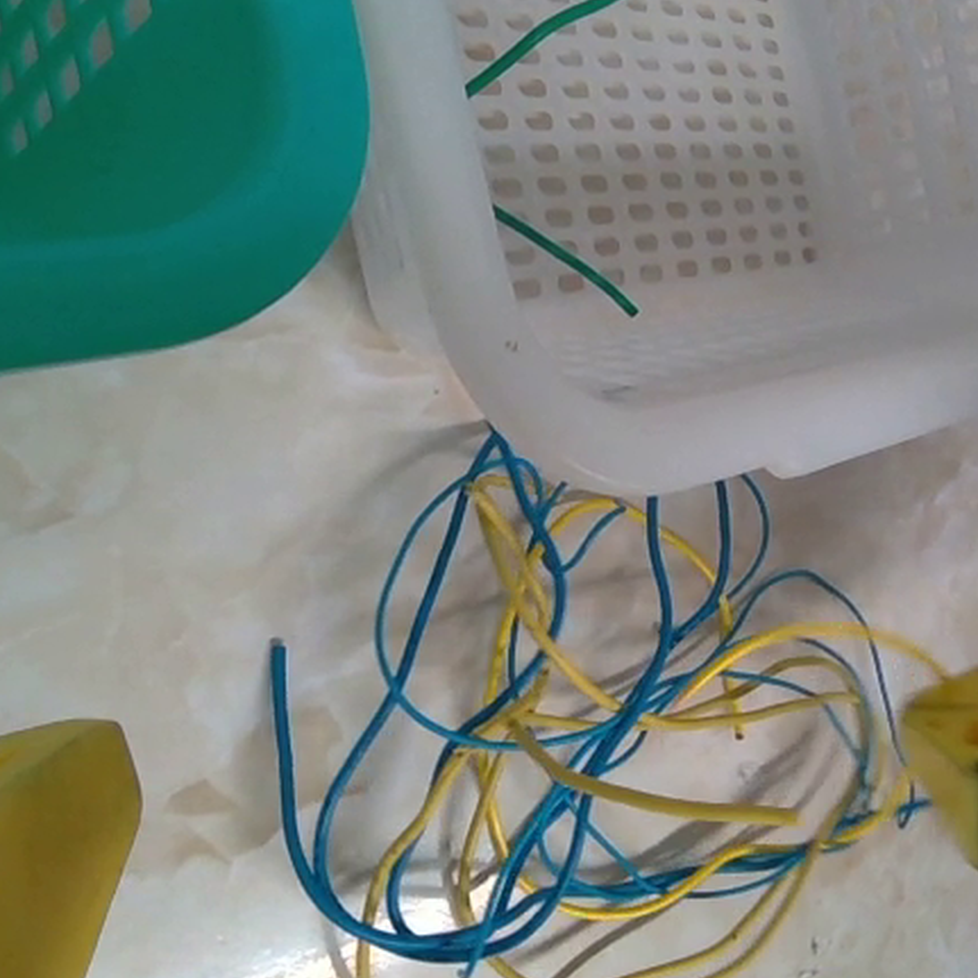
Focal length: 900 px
the depth move for the teal basket near (116, 82) to reach the white basket near (863, 146), relative to the camera, is farther
The horizontal direction the teal basket near (116, 82) must move in the image to reach the white basket near (863, 146) is right.
